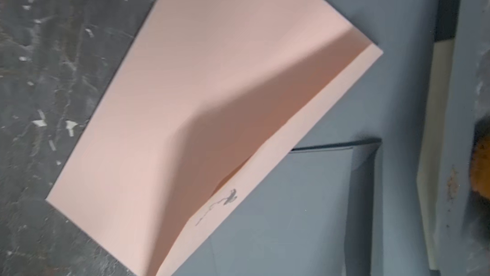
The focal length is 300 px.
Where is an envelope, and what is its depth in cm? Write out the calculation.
Position in the image: (242, 59)
Opposite edges: (128, 52), (266, 175)
Size in pixels = √((266 − 128)² + (175 − 52)²) = 185 px
Physical size ≈ 11.3 cm
Distance from the camera = focal length × physical size / size in pixels = 300 × 11.3 / 185 = 18.3 cm
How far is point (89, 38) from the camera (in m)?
0.192
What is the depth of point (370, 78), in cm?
16.5
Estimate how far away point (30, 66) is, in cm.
20.7
